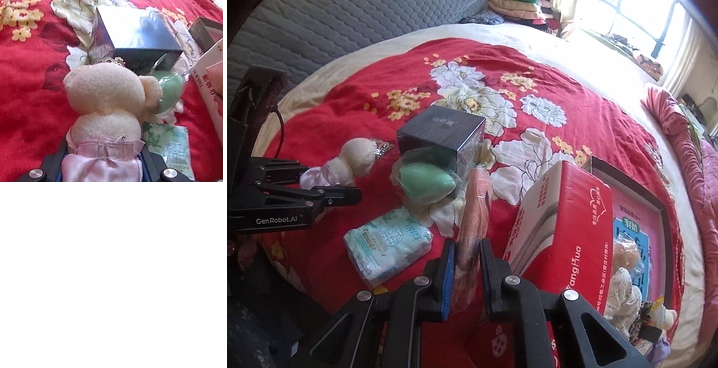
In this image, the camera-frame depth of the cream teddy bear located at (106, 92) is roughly 0.096 metres.
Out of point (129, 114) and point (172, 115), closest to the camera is point (129, 114).
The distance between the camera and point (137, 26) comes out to 0.171 metres.
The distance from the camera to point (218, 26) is 0.359 metres.
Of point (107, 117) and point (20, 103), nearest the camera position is point (107, 117).
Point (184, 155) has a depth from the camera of 0.151 metres.
